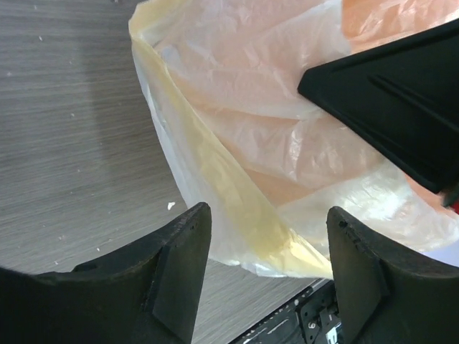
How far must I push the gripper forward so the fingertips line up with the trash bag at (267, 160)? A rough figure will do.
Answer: 0.03 meters
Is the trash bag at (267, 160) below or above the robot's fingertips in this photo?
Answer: above
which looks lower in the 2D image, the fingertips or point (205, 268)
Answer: point (205, 268)
